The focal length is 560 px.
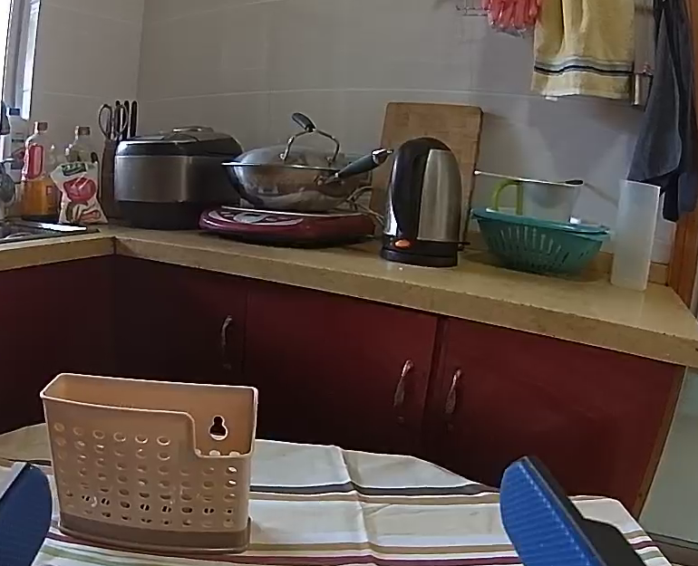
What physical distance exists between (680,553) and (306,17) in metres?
1.862

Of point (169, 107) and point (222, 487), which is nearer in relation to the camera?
point (222, 487)

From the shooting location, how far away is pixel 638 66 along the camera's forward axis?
107.4 cm

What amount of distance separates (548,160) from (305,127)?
0.579 m

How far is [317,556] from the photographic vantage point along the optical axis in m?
0.461

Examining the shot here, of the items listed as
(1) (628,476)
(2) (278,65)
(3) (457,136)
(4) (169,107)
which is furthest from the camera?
(4) (169,107)

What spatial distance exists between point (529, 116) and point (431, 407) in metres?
0.781

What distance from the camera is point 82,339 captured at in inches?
41.56

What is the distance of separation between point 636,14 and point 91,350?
4.775ft

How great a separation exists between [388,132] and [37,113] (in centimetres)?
104.4

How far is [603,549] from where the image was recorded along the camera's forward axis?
83 mm

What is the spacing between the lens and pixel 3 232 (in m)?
1.188

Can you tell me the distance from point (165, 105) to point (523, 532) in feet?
6.161

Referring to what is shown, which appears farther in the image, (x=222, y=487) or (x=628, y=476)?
(x=628, y=476)

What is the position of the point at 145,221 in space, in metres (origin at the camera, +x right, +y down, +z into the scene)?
(-0.471, -0.148, 1.231)

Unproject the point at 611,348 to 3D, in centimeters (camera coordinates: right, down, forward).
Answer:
(36.3, 8.3, 69.9)

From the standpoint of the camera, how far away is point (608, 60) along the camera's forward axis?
3.485 ft

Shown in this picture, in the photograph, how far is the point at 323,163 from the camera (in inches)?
44.38

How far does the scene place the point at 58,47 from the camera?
1453mm

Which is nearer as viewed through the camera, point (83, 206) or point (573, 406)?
point (573, 406)

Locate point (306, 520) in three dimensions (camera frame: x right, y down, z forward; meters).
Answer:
(-0.038, 0.236, 0.516)

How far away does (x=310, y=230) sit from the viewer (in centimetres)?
108.2

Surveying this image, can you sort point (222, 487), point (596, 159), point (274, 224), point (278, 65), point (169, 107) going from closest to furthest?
point (222, 487), point (274, 224), point (596, 159), point (278, 65), point (169, 107)
